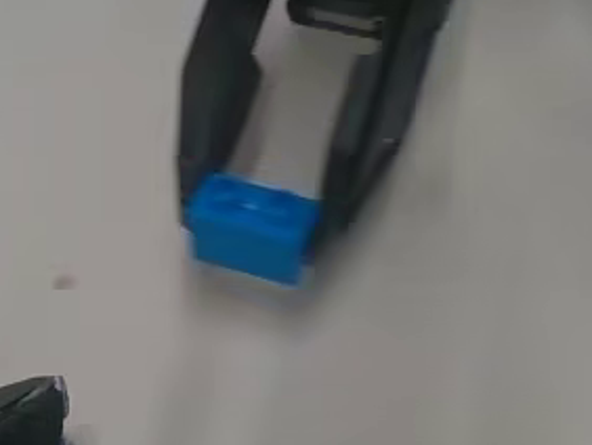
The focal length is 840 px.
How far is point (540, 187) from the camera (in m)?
0.27
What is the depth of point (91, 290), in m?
0.26
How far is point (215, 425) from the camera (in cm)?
23.0
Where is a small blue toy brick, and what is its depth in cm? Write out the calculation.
Location: (250, 227)
Edge pixels: (187, 210), (308, 244)
Apparent size = sqrt((308 - 187)**2 + (244 - 210)**2) = 126 px
Actual size ~ 3.5 cm
Distance from the camera = focal length * actual size / apparent size = 840 * 3.5 / 126 = 23.3 cm
